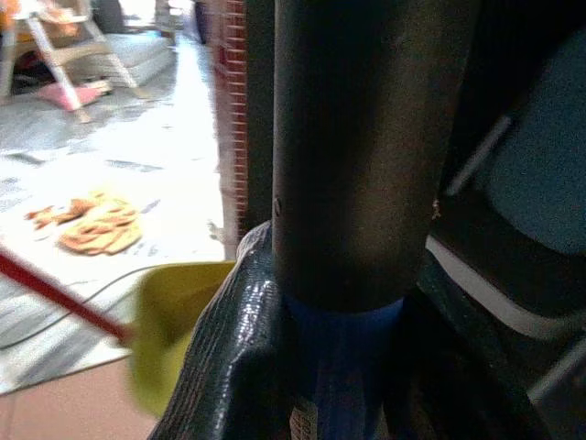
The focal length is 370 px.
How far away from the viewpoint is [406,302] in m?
0.063

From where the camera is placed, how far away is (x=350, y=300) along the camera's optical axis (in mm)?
60

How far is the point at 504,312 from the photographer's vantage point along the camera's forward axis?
632 mm

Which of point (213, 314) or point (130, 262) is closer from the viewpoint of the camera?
point (213, 314)

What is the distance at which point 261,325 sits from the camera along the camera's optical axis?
0.184 ft

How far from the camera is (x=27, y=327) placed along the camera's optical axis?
98.2cm

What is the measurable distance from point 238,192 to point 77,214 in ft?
2.772

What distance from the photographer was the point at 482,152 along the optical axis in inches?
35.25

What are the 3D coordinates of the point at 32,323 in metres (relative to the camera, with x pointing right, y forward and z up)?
(-0.698, 0.996, -0.289)

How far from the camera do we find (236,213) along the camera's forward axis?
34.09 inches

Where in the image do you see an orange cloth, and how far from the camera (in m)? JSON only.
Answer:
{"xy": [91, 225], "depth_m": 1.270}

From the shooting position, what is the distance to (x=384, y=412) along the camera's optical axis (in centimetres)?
7.3

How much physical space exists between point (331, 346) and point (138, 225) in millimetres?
1396

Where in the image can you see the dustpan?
[169,325]

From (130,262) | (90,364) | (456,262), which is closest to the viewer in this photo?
(456,262)

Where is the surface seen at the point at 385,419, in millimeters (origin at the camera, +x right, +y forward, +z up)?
(19, 74, -41)

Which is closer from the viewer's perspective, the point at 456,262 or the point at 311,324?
the point at 311,324

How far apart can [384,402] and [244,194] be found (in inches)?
30.72

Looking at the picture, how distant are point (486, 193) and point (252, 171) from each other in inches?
21.95
